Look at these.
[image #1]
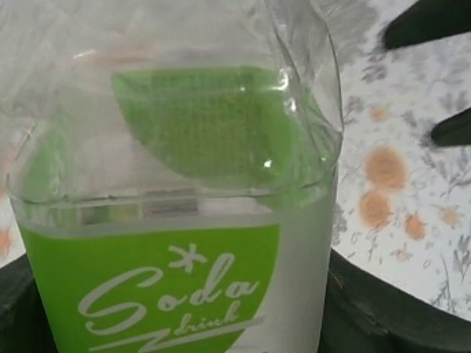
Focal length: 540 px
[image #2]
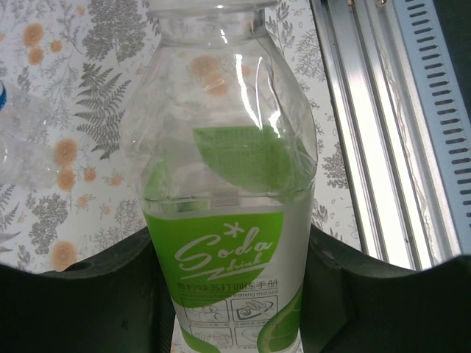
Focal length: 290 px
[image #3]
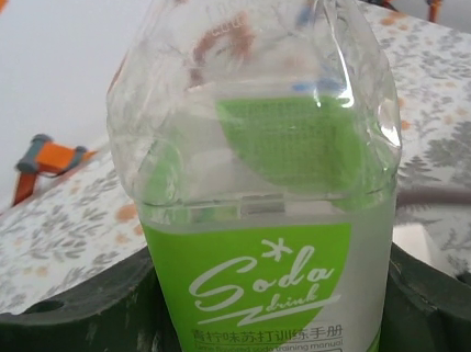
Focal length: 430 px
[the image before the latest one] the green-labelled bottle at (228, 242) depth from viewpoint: 8 cm
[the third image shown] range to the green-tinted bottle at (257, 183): 8 cm
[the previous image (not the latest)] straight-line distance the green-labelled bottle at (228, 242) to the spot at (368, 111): 31 cm
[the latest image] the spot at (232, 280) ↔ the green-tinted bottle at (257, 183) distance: 2 cm
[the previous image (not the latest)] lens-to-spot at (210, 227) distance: 8 cm
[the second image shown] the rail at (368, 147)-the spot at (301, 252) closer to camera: the spot at (301, 252)
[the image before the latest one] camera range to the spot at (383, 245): 31 cm
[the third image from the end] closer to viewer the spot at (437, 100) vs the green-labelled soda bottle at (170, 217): the green-labelled soda bottle at (170, 217)
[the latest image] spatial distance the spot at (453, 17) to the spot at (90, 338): 96 cm
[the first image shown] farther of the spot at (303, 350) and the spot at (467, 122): the spot at (467, 122)
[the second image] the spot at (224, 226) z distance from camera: 8 cm
